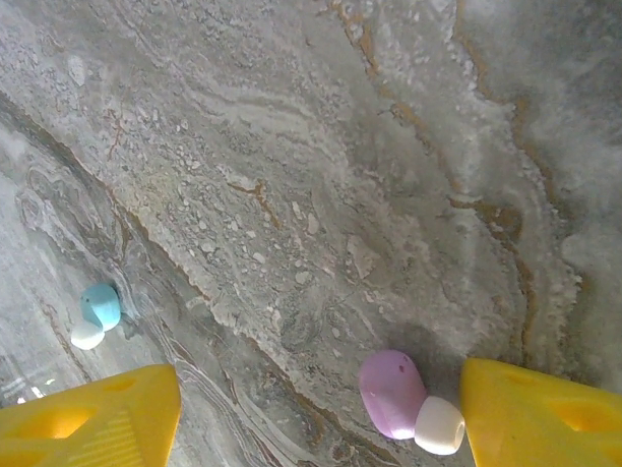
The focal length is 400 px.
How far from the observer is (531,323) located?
0.269 feet

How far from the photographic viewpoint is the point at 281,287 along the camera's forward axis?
12.0cm

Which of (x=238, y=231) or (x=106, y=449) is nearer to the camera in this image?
(x=106, y=449)

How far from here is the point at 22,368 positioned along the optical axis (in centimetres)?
29.9

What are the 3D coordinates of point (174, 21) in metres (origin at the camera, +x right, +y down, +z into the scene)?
(-0.039, -0.060, 0.111)

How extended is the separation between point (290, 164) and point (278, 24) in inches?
1.31

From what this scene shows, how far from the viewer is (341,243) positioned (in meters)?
0.102

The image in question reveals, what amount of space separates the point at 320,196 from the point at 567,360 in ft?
0.213

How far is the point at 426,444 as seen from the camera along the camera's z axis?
9.0 cm

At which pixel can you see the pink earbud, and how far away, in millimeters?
(395, 393), 93 millimeters

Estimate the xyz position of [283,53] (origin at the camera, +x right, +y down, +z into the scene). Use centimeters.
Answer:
(-0.7, -4.3, 9.5)

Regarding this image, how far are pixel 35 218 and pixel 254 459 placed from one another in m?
0.161

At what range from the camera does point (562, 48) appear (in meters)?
0.065

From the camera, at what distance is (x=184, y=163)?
127mm

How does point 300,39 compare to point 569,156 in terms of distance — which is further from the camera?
point 300,39

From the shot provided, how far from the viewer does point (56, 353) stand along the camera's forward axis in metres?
0.248

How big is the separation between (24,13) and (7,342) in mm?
253

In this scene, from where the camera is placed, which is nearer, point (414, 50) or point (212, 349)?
point (414, 50)
